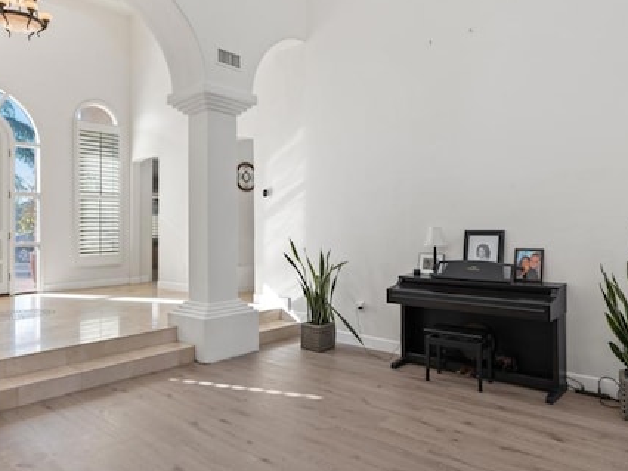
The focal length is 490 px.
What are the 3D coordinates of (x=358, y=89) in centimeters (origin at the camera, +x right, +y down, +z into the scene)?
(45, -149, 490)

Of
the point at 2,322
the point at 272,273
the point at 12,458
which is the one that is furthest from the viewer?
the point at 272,273

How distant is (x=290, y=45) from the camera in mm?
5385

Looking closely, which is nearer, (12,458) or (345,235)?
(12,458)

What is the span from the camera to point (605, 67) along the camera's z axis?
3.44m

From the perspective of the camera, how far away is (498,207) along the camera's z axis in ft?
13.1

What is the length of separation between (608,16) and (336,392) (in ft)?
11.0

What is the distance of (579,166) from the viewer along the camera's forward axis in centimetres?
357

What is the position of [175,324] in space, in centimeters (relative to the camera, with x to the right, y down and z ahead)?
(-129, 82, 455)

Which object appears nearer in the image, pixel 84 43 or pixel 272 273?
pixel 272 273

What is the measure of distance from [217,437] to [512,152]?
3029 millimetres

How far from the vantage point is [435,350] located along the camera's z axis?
4.14 m

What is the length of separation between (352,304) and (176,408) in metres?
2.23

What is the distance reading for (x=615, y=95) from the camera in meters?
3.40

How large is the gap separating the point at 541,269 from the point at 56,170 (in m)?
6.56

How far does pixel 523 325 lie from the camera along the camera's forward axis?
12.3 ft

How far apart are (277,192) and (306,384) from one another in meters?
2.59

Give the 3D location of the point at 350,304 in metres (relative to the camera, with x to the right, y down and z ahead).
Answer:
(0.38, 0.72, 5.02)

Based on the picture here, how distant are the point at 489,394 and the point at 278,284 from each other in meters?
2.84

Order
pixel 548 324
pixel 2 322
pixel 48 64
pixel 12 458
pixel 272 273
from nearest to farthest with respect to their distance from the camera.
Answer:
pixel 12 458
pixel 548 324
pixel 2 322
pixel 272 273
pixel 48 64

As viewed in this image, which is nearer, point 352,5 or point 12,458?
point 12,458

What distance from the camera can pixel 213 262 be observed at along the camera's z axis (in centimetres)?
445

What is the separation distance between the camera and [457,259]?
4.20 metres
